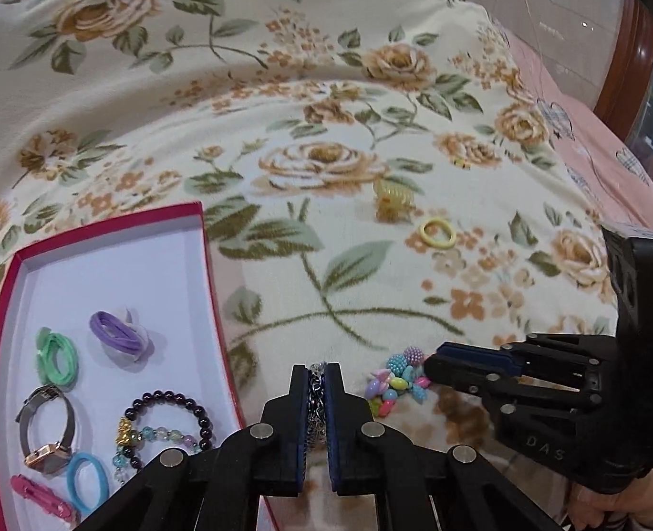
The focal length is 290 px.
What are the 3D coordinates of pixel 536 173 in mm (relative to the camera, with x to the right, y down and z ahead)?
(421, -199, 460)

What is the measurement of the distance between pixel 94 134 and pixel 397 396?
0.50 metres

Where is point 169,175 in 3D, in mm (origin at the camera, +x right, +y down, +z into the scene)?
(-180, -110, 297)

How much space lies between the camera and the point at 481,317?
0.721 ft

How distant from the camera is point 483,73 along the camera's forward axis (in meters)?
0.53

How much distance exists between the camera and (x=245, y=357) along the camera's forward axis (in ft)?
0.59

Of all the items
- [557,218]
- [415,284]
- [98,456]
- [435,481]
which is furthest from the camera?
[557,218]

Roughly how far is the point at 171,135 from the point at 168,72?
11.7 cm

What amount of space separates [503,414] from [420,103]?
609 millimetres

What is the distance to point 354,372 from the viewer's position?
0.597 ft

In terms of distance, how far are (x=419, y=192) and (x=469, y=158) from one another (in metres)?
0.18

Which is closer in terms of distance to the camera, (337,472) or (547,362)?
(337,472)

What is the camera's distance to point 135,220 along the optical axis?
0.725ft

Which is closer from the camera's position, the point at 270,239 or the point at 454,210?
the point at 270,239

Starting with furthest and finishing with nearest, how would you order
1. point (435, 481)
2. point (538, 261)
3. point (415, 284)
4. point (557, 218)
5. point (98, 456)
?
point (557, 218) > point (538, 261) > point (415, 284) > point (98, 456) > point (435, 481)

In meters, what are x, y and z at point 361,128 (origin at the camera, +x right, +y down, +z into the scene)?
(0.054, -0.210, 0.413)

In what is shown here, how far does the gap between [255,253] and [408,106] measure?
1.528 ft

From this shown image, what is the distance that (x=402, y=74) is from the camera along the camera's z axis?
527mm

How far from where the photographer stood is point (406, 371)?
0.18m

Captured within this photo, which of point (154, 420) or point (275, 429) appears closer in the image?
point (275, 429)

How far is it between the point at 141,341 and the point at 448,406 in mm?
209

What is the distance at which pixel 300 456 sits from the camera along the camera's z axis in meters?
0.07

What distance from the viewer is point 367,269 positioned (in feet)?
0.79
